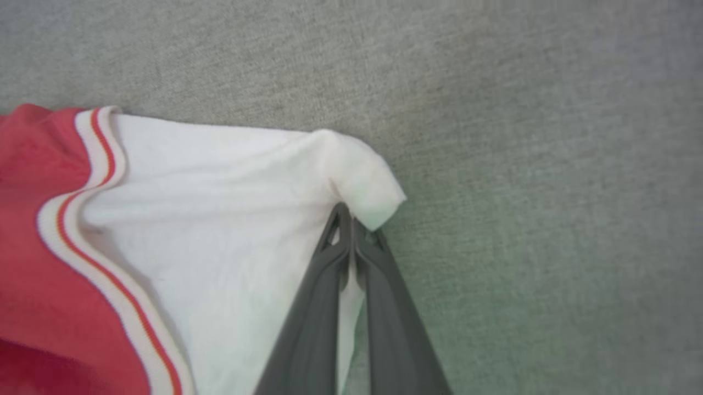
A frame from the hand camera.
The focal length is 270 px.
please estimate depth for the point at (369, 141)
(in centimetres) 9.4 cm
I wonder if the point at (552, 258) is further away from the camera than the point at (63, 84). No
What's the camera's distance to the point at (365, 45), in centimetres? 9.1 cm
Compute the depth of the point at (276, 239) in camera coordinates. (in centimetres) 10.0 cm
